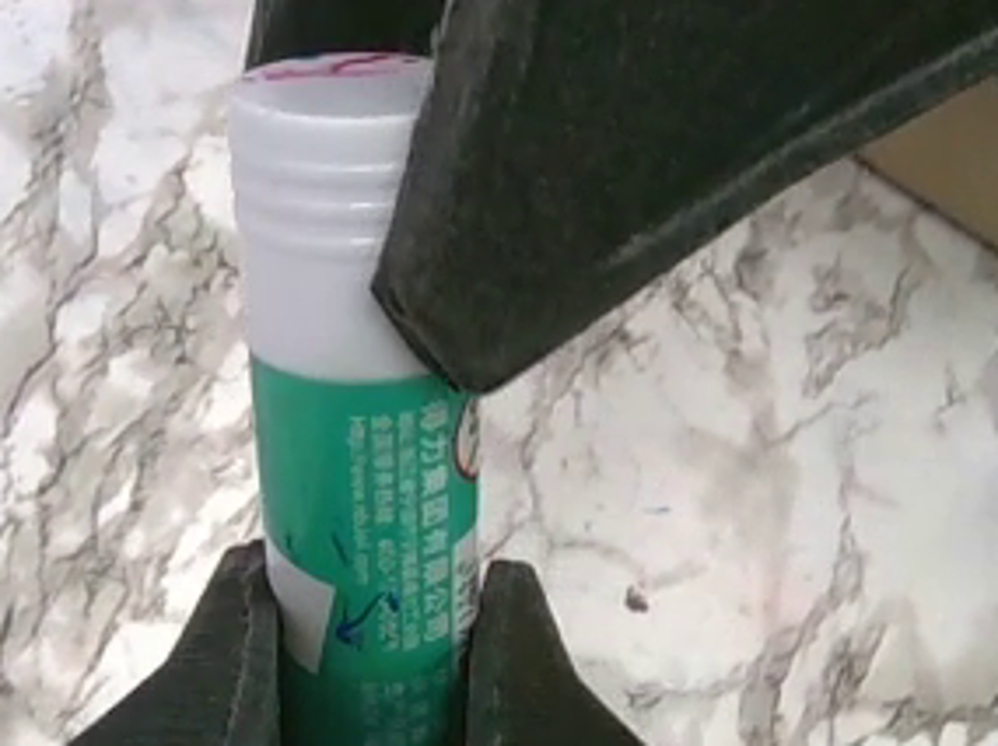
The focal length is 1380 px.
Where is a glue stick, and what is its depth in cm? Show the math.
Position in the image: (365, 443)
Edge pixels: (266, 493), (475, 475)
Size in pixels = √((475 − 266)² + (493 − 475)²) = 210 px
Physical size ≈ 1.8 cm
Depth = focal length × physical size ÷ size in pixels = 1380 × 1.8 ÷ 210 = 11.8 cm
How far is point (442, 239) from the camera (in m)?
0.096
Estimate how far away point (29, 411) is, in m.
0.430
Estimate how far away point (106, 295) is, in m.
0.457
